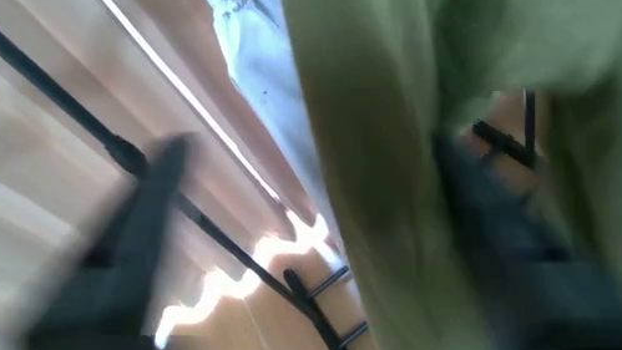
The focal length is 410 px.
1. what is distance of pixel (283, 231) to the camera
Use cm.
I'd estimate 123.7 cm.
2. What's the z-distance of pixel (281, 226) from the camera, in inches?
Looks like 48.0 in.
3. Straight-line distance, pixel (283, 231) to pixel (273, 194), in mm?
My estimate is 170 mm.
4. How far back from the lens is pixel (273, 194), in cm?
Roughly 111.5 cm from the viewpoint.
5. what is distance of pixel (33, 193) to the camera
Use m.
0.729 m.
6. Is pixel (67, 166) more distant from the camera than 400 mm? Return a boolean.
True
